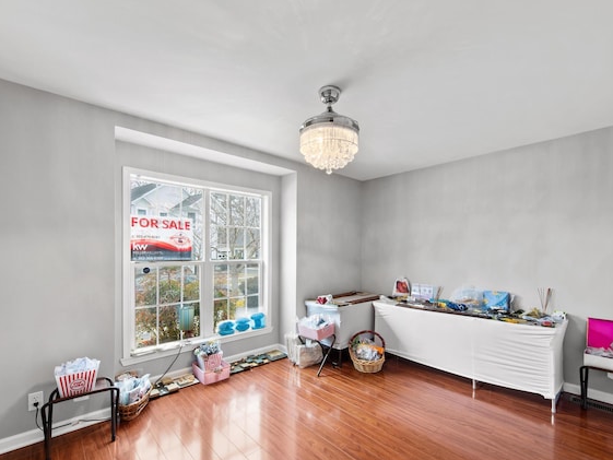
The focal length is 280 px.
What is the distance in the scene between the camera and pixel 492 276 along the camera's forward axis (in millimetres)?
3340

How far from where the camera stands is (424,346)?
324 centimetres

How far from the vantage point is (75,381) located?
198 cm

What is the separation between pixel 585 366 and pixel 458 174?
7.68 ft

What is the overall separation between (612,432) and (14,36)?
487 centimetres

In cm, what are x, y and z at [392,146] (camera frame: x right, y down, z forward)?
(98, -93, 325)

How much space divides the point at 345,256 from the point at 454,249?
1.53m

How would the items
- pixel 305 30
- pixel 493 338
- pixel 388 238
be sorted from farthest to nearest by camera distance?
pixel 388 238, pixel 493 338, pixel 305 30

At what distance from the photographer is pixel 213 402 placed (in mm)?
2556

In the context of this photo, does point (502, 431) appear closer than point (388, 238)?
Yes

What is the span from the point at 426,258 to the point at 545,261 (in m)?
1.27

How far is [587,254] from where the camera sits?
9.09ft

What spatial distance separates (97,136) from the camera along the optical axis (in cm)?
237

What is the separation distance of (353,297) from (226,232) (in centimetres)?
199

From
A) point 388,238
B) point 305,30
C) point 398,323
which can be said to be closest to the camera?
point 305,30

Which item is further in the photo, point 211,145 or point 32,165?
point 211,145

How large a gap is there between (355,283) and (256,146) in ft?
8.71

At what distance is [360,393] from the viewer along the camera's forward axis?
275 centimetres

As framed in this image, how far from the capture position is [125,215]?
9.21 feet

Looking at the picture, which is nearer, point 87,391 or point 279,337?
point 87,391

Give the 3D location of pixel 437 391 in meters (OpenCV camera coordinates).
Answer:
(1.34, 1.66, 2.82)

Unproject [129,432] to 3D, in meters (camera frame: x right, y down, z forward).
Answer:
(-1.38, 1.58, 2.12)

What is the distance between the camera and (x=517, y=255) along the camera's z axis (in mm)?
3174
